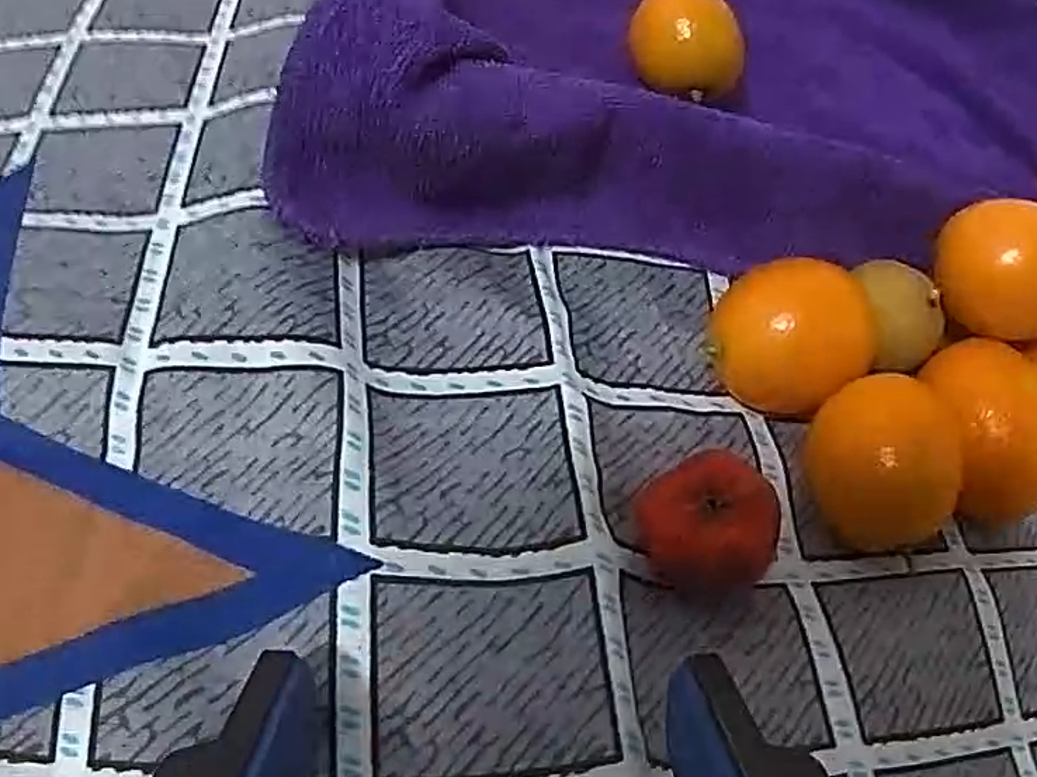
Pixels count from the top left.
Compute the norm of the vector from the purple towel seen at 461,103 to the small red fruit seen at 703,516.
(A) 7.2 inches (B) 3.5 inches
(B)
Please check if the small red fruit seen at 703,516's width goes beyond 0.5 inches.
(A) Yes (B) No
(A)
